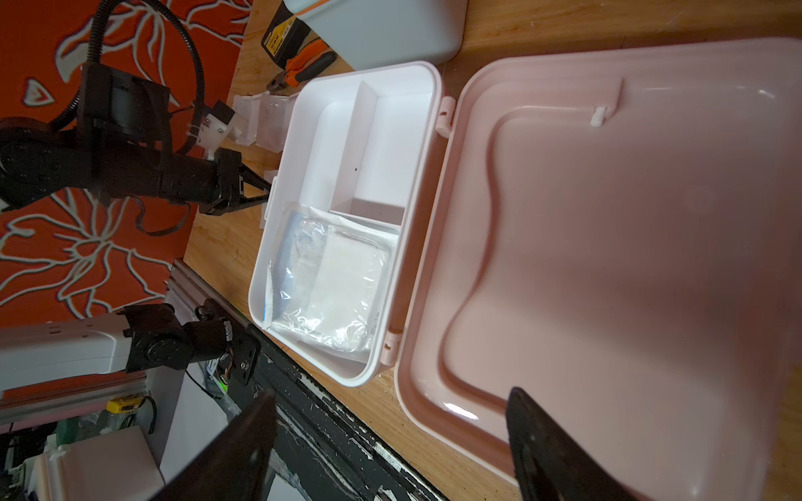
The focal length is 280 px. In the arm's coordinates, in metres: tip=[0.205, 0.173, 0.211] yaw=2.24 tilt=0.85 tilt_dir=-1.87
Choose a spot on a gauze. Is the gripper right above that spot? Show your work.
Gauze: pixel (334, 282)
Spot straight below the gripper: (483, 358)
Gap right in the picture: about -0.113 m
Gap up in the picture: about 0.049 m
Picture right, in the arm's axes = (cos(yaw), sin(yaw)) = (cos(2.24), sin(2.24)) = (-0.620, 0.784)
Picture up, in the arm's axes = (-sin(yaw), cos(yaw)) = (-0.784, -0.620)
Move = gap right * picture right + gap up * picture up = -0.113 * (-0.620, 0.784) + 0.049 * (-0.784, -0.620) = (0.032, -0.119) m
Target = tip + move = (0.205, 0.173) + (0.032, -0.119) = (0.237, 0.054) m
Length of the move = sqrt(0.032^2 + (-0.119)^2) = 0.123 m
Lined up (within 0.02 m)? 0.123 >= 0.02, so no
